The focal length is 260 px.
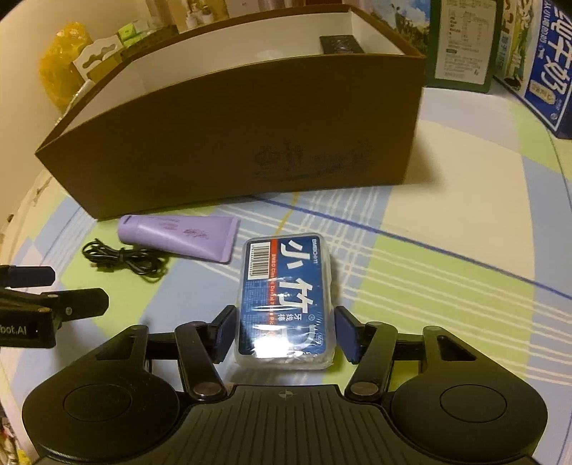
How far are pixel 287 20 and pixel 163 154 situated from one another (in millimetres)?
264

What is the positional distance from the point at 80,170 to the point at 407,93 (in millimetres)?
276

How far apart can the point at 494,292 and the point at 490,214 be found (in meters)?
0.075

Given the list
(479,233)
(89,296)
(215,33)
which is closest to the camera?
(89,296)

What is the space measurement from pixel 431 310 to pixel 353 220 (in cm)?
9.1

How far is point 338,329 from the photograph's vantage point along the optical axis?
0.389 feet

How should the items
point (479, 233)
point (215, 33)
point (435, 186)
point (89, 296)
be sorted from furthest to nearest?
point (215, 33) → point (435, 186) → point (479, 233) → point (89, 296)

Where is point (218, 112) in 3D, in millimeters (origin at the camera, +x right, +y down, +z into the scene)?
(-44, -89, 157)

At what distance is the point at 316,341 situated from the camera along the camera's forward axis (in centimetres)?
11.6

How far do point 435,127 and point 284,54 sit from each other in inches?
9.04

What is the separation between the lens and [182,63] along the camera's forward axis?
0.312 m

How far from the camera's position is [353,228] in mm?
202

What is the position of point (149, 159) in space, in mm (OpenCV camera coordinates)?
(-110, -72, 189)

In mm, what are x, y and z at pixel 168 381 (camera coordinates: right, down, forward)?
(-75, 86, 145)

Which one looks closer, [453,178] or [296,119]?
[296,119]

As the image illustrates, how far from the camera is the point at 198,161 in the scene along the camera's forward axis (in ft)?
0.639

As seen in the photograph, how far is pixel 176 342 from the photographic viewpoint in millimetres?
83

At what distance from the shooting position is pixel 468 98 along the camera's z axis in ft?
0.903

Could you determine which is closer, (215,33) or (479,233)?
(479,233)

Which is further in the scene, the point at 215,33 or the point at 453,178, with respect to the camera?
the point at 215,33

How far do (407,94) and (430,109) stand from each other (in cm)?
18.1

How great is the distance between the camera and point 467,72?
257mm

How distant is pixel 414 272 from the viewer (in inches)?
6.87
